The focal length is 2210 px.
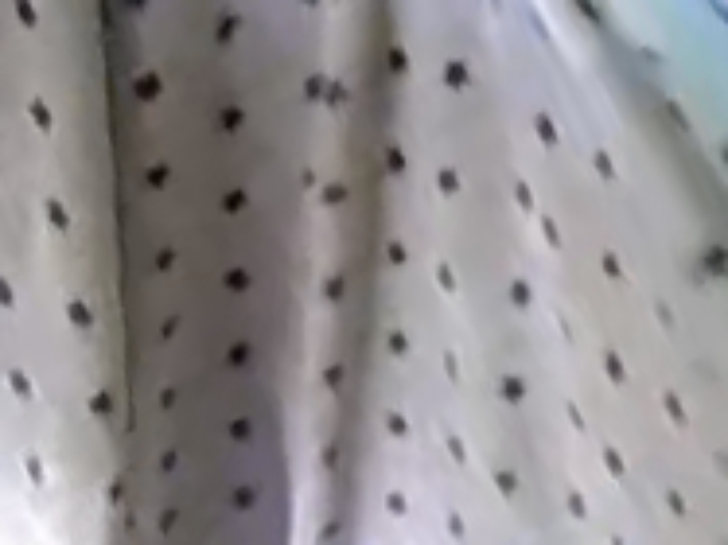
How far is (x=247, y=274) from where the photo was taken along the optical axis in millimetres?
537

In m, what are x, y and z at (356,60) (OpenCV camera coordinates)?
(-0.002, -0.047, 0.485)

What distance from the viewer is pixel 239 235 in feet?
1.734

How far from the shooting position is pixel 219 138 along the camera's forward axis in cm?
50.7

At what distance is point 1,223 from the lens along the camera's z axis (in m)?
0.497

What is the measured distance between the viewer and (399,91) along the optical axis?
1.624 feet

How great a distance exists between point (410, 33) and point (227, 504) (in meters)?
0.159

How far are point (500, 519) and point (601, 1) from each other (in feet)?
0.620

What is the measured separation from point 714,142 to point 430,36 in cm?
15.9

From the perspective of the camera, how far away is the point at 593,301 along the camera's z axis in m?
0.459

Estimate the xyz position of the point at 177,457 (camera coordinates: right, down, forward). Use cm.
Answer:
(-4.7, 4.7, 56.2)

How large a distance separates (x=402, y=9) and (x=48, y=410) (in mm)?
127

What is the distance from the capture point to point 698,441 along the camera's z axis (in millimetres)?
429

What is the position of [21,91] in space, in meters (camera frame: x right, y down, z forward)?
(-0.074, -0.039, 0.476)

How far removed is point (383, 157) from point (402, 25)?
0.114 feet

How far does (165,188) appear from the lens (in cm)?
50.6

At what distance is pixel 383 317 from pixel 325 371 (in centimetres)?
1.9

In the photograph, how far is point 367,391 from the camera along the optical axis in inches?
21.07
